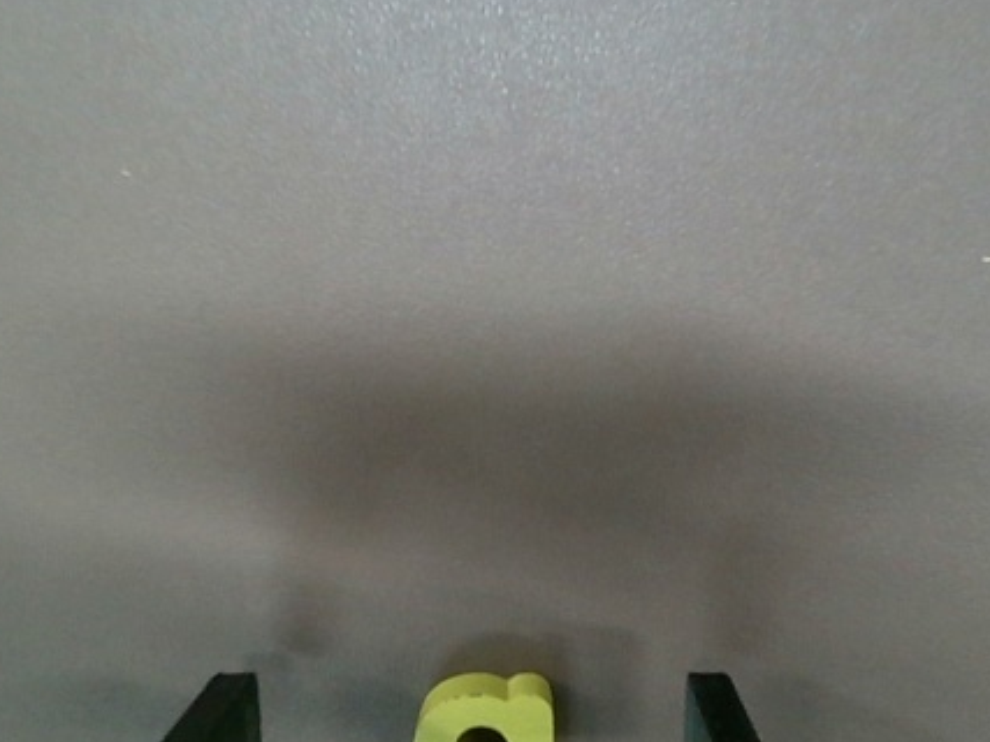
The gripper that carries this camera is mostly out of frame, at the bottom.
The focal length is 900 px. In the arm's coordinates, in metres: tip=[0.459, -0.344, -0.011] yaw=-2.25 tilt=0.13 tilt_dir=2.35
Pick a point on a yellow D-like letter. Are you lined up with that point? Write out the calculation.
Yellow D-like letter: at (483, 738)
Going straight down, the gripper lands at: (472, 706)
Gap right in the image ≈ 0.002 m
Gap up in the image ≈ -0.004 m
Image right, in the arm's axes = (cos(yaw), sin(yaw)) = (cos(-2.25), sin(-2.25)) = (-0.628, -0.778)
Image up, in the arm's axes = (-sin(yaw), cos(yaw)) = (0.778, -0.628)
Move = gap right * image right + gap up * image up = 0.002 * (-0.628, -0.778) + (-0.004) * (0.778, -0.628) = (-0.004, 0.001) m
Target = tip + move = (0.459, -0.344) + (-0.004, 0.001) = (0.455, -0.343) m
Length of the move = sqrt((-0.004)^2 + 0.001^2) = 0.004 m
Lined up (within 0.02 m)? 0.004 < 0.02, so yes
